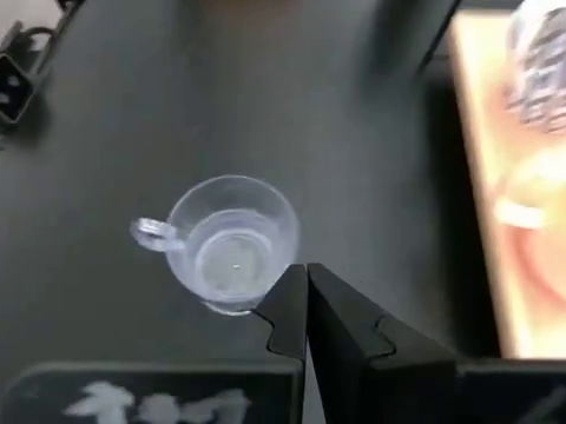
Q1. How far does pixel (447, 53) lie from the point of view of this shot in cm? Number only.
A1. 36.7

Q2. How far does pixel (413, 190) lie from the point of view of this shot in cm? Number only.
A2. 31.5

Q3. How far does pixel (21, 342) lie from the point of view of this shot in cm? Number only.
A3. 24.9

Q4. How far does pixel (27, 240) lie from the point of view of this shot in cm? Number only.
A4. 27.5

